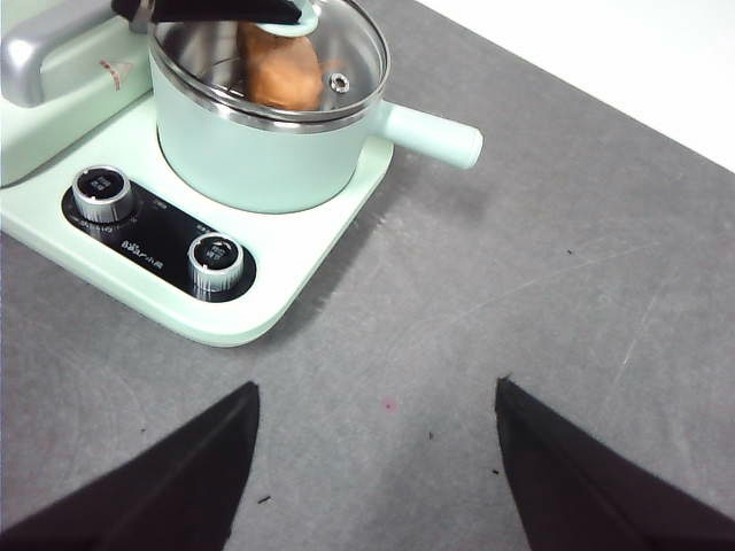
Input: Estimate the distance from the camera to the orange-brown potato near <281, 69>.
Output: Approx. 34.4 centimeters.
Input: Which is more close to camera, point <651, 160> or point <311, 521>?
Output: Point <311, 521>.
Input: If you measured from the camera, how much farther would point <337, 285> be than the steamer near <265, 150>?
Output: Approx. 10.4 centimeters.
